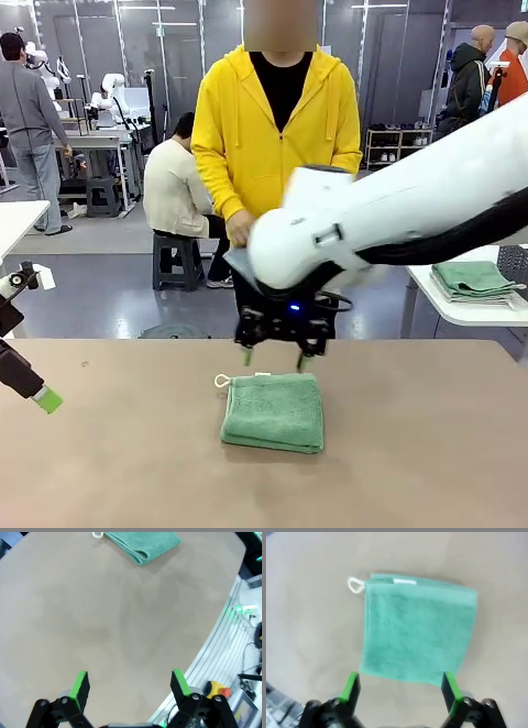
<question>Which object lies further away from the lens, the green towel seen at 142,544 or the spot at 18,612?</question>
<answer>green towel seen at 142,544</answer>
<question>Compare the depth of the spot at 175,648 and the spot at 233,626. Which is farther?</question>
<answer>spot at 233,626</answer>
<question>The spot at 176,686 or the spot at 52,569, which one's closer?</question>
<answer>spot at 176,686</answer>
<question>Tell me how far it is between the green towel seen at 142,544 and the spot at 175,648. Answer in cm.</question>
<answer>28.9</answer>
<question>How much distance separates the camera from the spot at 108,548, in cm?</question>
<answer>33.4</answer>
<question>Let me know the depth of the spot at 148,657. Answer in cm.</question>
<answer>33.7</answer>
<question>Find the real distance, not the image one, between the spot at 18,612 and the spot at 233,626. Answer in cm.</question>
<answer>81.3</answer>
